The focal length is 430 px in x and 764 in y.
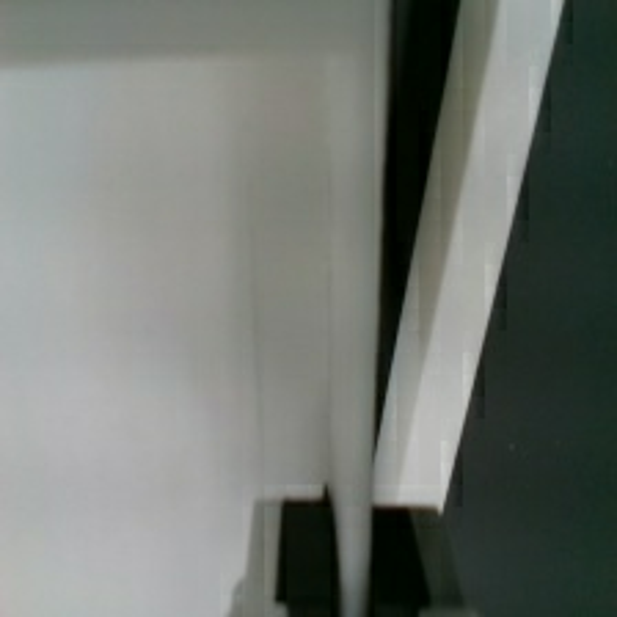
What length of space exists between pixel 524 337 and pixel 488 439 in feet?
0.108

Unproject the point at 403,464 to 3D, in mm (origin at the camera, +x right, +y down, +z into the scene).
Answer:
(37, 37, 178)

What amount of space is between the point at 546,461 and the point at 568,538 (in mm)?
35

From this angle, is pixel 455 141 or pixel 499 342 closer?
pixel 455 141

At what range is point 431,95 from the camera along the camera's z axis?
0.169 m

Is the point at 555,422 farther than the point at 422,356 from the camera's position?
Yes

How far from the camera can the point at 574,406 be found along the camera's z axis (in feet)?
0.693

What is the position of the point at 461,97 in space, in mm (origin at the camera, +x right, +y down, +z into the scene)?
(53, -41, 155)

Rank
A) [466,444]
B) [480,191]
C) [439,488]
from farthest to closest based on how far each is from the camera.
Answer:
[466,444]
[439,488]
[480,191]

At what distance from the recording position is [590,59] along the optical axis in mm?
171

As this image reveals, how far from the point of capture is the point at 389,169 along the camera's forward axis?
0.515 ft

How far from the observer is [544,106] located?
17.4cm

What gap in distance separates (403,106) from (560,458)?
13.5 cm

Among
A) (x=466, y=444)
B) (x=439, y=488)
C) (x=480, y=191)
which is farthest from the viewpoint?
(x=466, y=444)

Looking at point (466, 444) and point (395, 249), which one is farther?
point (466, 444)

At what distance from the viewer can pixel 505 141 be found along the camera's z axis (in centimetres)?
14.5

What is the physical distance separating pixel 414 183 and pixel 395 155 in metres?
0.015

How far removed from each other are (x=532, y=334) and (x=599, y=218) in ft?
0.126

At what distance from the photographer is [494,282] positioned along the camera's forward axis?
0.518ft

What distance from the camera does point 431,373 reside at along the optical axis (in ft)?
0.547

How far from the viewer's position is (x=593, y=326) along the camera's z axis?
0.660 ft

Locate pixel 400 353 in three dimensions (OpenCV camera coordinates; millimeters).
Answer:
(36, 12, 177)

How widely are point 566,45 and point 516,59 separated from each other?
0.156ft
